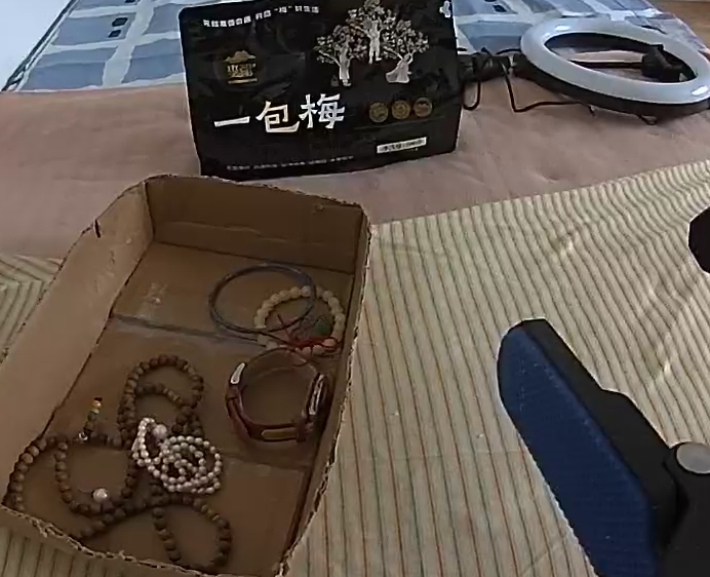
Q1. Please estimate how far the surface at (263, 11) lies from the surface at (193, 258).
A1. 20.8 cm

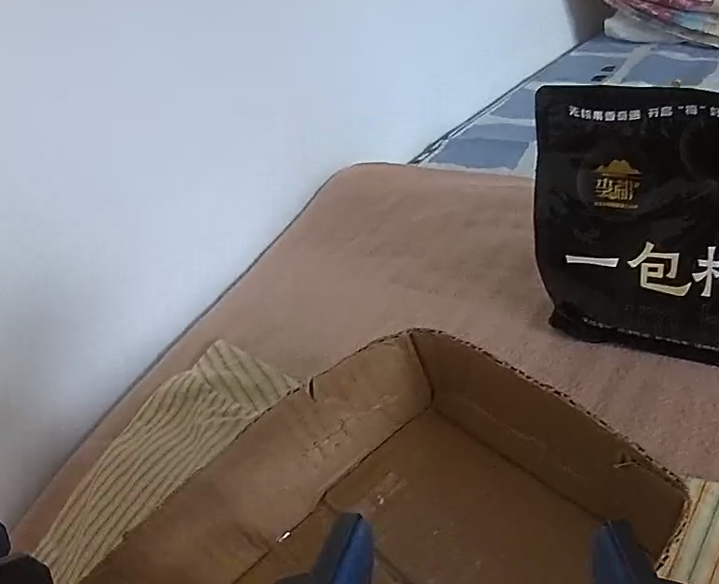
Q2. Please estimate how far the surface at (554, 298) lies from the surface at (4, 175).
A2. 39.3 cm

